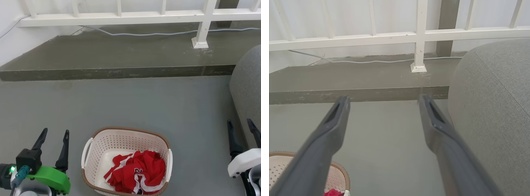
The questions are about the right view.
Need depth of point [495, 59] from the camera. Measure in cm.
That's 40.6 centimetres.
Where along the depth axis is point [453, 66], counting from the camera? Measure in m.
Looks like 0.890 metres.
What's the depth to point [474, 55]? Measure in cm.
Close to 46.3 centimetres.
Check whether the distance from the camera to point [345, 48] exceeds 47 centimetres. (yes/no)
Yes
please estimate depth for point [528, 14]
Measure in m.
About 0.765 metres.
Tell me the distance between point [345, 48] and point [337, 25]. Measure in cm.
approx 13.4 centimetres
